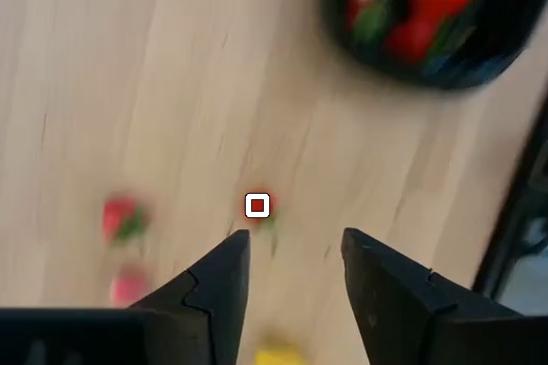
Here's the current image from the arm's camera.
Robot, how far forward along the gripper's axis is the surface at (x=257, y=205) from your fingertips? Along the tool axis, the surface at (x=257, y=205) sits beyond the tool tip by 6.5 in.
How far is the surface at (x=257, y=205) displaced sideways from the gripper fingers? Seen from the wrist camera, the surface at (x=257, y=205) is offset from the fingertips by 0.4 in to the left.
